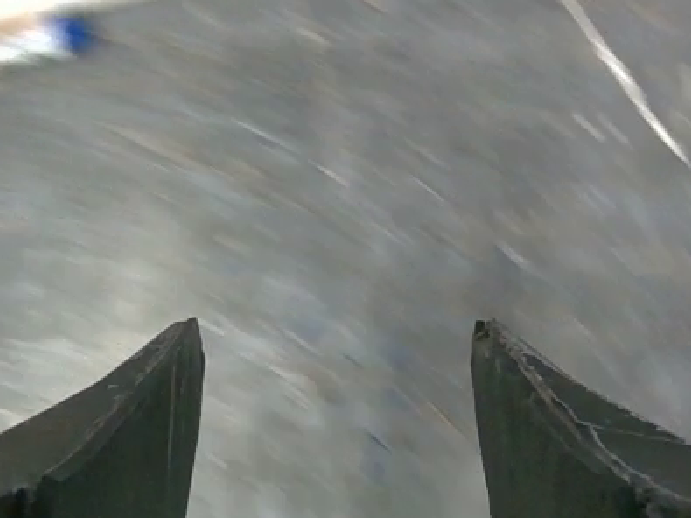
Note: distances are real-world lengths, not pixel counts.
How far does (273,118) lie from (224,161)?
0.067ft

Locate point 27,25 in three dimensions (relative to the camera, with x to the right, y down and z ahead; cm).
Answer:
(-9.8, -7.2, 23.0)

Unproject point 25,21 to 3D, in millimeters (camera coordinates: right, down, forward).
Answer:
(-99, -73, 231)

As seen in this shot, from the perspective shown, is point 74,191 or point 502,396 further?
point 74,191

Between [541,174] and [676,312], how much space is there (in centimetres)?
5.7

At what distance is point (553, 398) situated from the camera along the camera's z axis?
0.334 ft

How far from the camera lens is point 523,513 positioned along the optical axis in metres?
0.110

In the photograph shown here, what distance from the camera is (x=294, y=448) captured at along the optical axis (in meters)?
0.231

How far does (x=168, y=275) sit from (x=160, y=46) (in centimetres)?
7.3

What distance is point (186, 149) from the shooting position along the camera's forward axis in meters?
0.236

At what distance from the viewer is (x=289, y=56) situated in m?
0.235

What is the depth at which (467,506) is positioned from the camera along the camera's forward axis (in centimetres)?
22.6

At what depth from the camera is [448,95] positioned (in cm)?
23.1

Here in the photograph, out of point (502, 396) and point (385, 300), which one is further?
point (385, 300)

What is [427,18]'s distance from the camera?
0.232 meters

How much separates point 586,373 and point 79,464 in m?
0.176

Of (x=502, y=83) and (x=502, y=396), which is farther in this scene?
(x=502, y=83)

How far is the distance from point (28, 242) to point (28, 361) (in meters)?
0.038

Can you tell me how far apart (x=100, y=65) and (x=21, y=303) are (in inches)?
3.13

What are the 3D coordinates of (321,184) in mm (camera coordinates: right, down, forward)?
(-7, -23, 233)

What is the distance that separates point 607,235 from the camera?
0.226m
